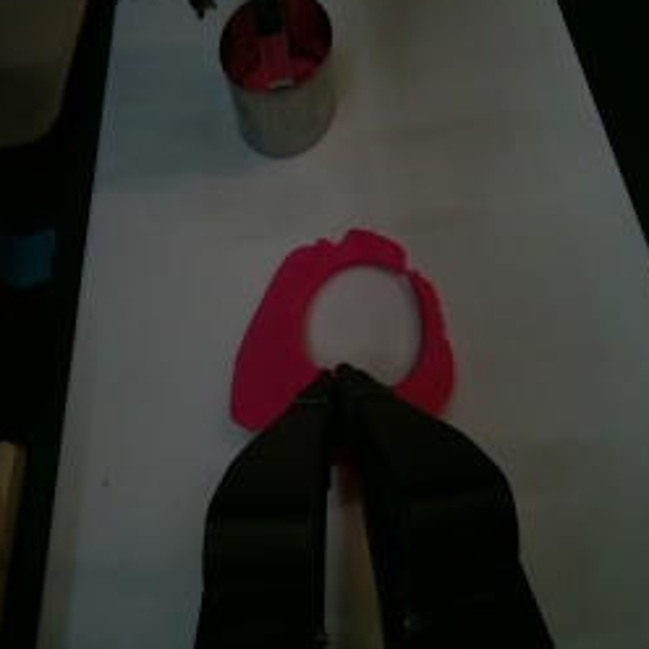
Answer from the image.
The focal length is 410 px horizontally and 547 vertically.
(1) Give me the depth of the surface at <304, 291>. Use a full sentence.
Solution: Relative to the camera, the surface at <304, 291> sits at a depth of 7.6in.
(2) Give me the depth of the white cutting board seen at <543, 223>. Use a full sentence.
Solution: Relative to the camera, the white cutting board seen at <543, 223> sits at a depth of 7.7in.
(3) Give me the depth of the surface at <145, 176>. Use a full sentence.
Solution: Relative to the camera, the surface at <145, 176> sits at a depth of 8.9in.
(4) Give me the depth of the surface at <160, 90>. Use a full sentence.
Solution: Relative to the camera, the surface at <160, 90> sits at a depth of 9.6in.
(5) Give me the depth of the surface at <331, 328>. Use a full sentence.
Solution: Relative to the camera, the surface at <331, 328> sits at a depth of 7.4in.
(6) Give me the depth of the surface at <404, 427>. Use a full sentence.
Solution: Relative to the camera, the surface at <404, 427> sits at a depth of 3.8in.
